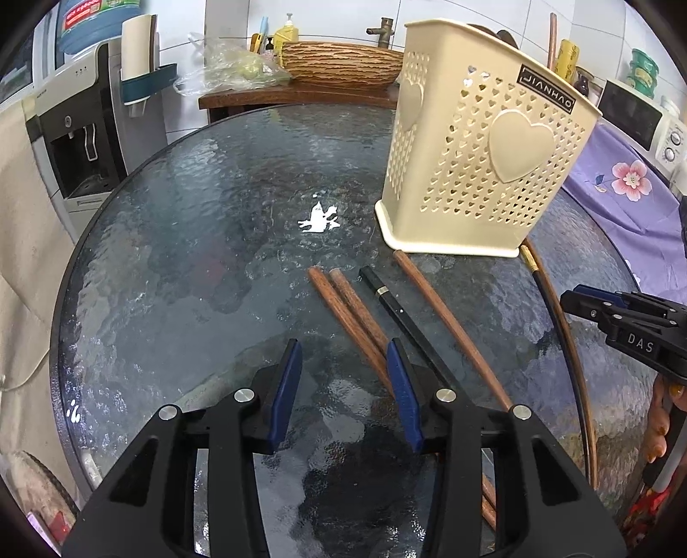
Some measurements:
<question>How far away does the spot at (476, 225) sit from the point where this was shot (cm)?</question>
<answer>approximately 17.5 cm</answer>
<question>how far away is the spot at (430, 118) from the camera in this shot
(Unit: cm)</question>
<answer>approximately 11.3 cm</answer>
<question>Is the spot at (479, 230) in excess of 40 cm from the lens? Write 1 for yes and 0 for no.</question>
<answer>0</answer>
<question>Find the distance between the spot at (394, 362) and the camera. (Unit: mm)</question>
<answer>approximately 100 mm</answer>
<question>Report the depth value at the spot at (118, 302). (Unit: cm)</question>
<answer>approximately 13.1 cm</answer>
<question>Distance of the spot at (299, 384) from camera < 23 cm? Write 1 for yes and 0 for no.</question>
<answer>1</answer>
